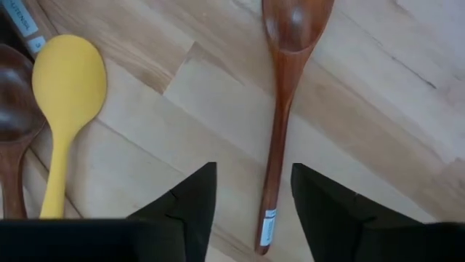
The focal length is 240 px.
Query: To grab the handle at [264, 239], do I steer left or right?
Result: right
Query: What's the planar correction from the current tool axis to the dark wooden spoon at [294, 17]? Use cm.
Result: right 2.3 centimetres, then up 6.9 centimetres
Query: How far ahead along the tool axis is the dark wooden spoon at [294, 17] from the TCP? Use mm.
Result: 48 millimetres
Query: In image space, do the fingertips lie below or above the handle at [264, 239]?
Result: above
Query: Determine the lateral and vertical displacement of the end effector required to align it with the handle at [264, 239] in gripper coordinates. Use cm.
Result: right 1.4 centimetres, then down 9.1 centimetres
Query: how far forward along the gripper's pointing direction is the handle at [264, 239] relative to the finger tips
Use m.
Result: 0.051 metres
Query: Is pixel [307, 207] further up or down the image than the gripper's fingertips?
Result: down
